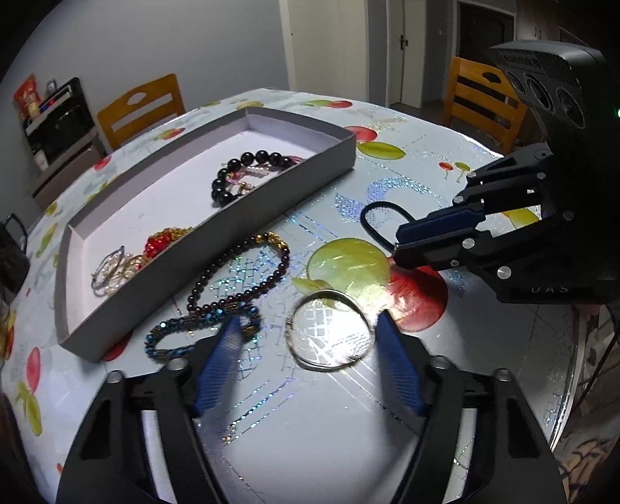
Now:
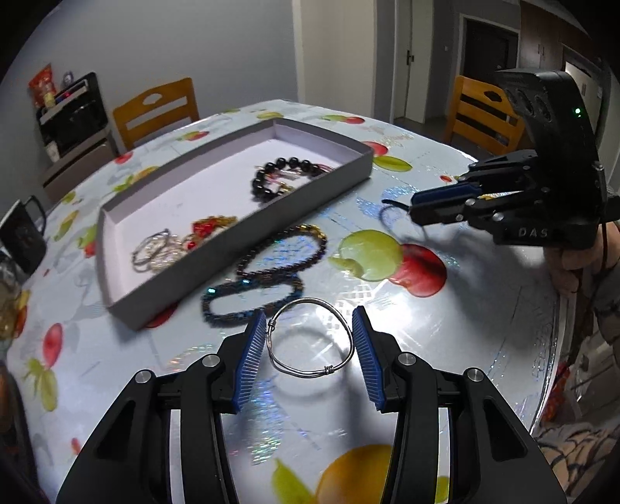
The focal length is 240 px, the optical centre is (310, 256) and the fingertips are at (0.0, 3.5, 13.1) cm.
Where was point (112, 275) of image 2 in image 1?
[73, 300]
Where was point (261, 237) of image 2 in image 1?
[218, 251]
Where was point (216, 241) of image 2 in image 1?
[163, 260]
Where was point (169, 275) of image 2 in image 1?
[117, 302]
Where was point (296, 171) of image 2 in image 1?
[265, 167]
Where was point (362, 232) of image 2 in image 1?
[338, 242]
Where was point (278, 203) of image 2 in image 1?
[233, 208]
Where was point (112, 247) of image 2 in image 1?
[77, 266]
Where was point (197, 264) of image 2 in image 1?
[146, 289]
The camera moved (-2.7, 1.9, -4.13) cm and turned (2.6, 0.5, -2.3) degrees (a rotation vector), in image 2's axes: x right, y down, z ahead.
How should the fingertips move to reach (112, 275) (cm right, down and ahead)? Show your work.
Same point in image 1: (73, 300)
Lens distortion: too large to triangulate
Depth by eye: about 16.5 cm
Right of the camera: about -18.3 cm
Down from the camera: about 1.7 cm
Offset = (right, down, depth) - fingertips = (-18.3, 1.7, 16.5) - (0.0, 3.5, 13.1) = (-18.3, -1.8, 3.4) cm
Between the fingers? no
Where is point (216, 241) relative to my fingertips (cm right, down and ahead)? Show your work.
Same point in image 1: (163, 260)
Lens distortion: too large to triangulate
Depth by eye: about 16.0 cm
Right of the camera: about -6.6 cm
Down from the camera: about -1.1 cm
Offset = (right, down, depth) - fingertips = (-6.6, -1.1, 16.0) - (0.0, 3.5, 13.1) = (-6.6, -4.6, 2.9) cm
Between the fingers? no
